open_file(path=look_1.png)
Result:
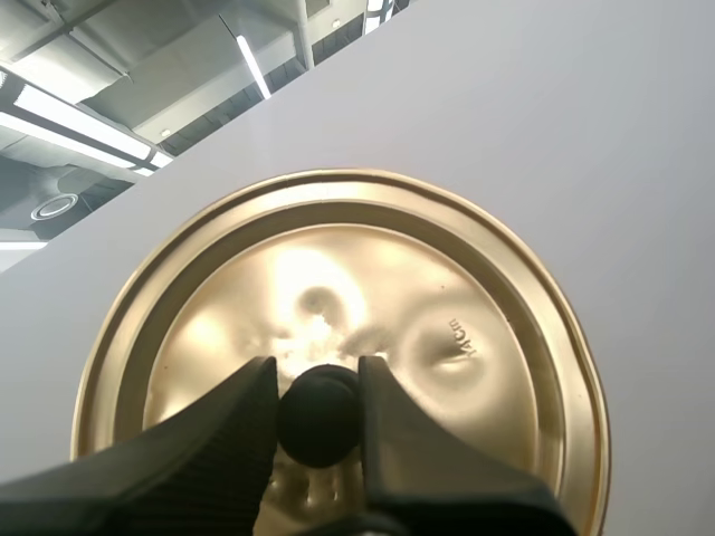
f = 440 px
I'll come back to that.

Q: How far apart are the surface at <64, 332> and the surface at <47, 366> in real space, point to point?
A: roughly 0.030 m
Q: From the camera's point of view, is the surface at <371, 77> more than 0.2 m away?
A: yes
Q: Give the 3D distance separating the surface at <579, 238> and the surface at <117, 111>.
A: About 1.780 m apart.
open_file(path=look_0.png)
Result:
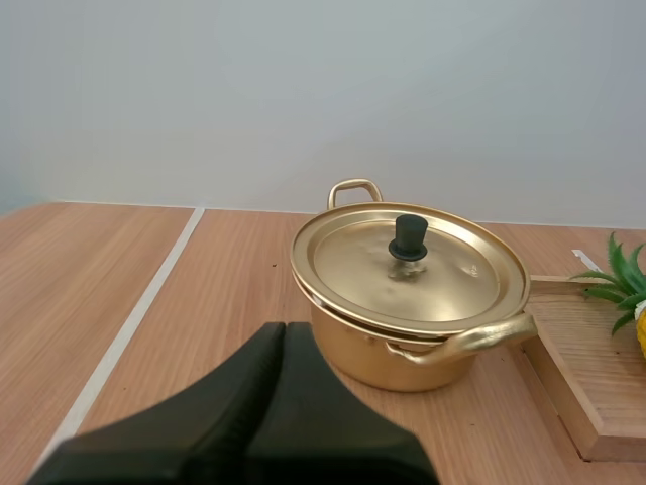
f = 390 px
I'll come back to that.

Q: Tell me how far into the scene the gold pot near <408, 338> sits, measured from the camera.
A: Estimated at 0.221 m.
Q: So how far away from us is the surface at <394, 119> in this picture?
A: The camera is 0.439 m from the surface at <394, 119>.
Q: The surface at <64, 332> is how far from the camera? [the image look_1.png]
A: I'd say 0.343 m.
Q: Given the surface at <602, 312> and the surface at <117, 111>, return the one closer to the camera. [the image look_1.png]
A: The nearer one is the surface at <602, 312>.
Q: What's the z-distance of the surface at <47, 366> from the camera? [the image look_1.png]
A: 0.341 m.
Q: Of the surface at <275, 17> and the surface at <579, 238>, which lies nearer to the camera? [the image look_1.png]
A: It looks like the surface at <579, 238> is nearer.
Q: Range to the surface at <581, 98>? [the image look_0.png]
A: 0.425 m.
